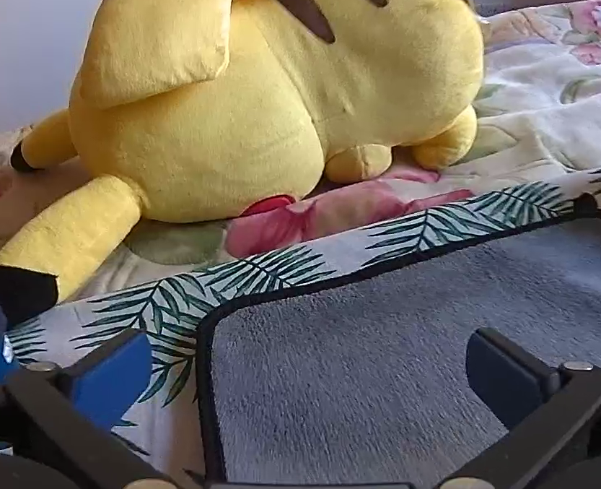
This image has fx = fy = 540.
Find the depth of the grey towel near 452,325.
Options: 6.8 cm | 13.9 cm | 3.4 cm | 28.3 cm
28.3 cm
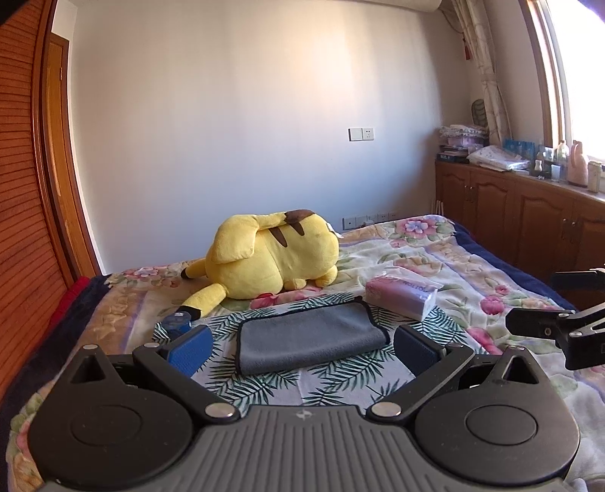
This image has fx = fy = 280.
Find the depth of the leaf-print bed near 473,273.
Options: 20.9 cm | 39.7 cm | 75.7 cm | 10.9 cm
75.7 cm
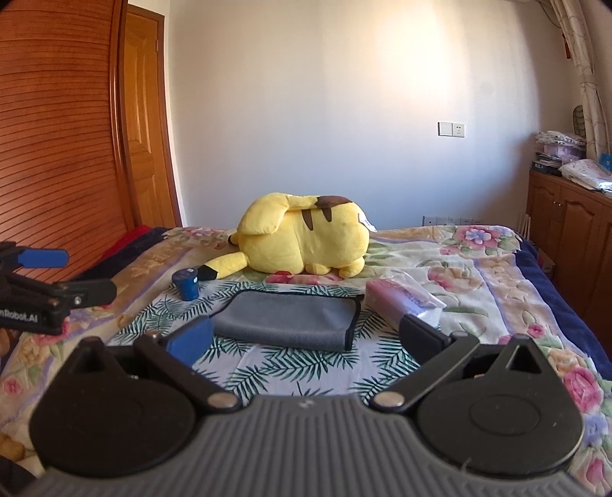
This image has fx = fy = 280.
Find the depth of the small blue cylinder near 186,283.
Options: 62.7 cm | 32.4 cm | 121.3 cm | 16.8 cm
62.7 cm
